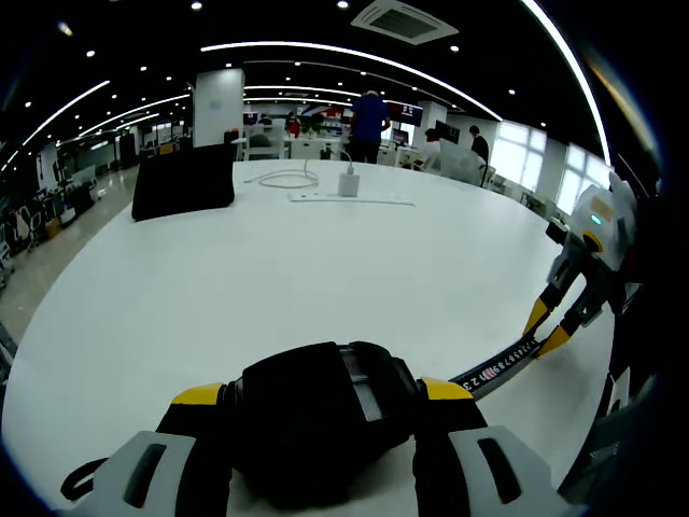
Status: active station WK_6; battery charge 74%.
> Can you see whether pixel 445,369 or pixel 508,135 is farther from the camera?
Pixel 508,135.
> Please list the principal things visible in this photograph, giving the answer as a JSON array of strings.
["white table", "tape measure", "gripper fingers", "second gripper", "black rectangular object", "white cable", "power adapter", "people", "ceiling lights", "windows"]
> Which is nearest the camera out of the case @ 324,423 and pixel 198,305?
The case @ 324,423.
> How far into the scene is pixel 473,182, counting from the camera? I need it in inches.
About 56.3 inches.
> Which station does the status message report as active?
Station WK_6
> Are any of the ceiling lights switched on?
Yes, several of the ceiling lights are switched on.
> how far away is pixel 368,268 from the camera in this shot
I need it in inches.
About 10.7 inches.
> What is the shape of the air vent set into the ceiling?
Roughly rectangular
